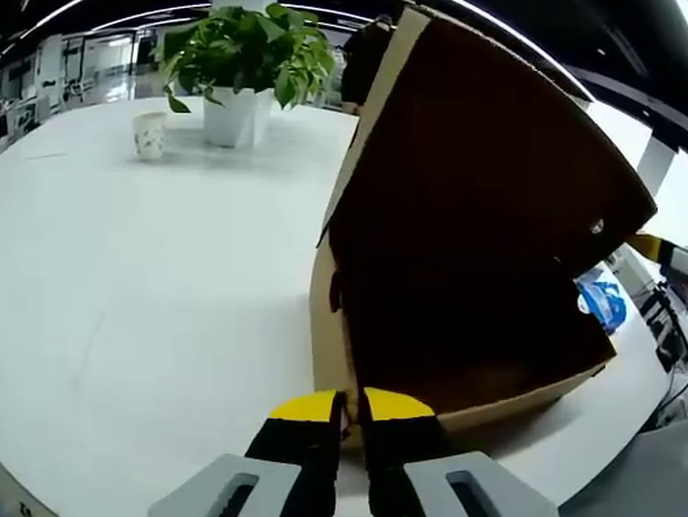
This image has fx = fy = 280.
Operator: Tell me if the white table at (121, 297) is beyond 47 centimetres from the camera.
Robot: no
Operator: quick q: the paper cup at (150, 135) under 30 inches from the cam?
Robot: yes
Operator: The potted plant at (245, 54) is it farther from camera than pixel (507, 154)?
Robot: yes
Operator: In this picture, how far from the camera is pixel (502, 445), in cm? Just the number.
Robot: 17.7
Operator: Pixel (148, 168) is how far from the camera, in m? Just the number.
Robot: 0.384
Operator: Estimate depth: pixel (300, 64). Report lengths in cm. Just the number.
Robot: 43.8
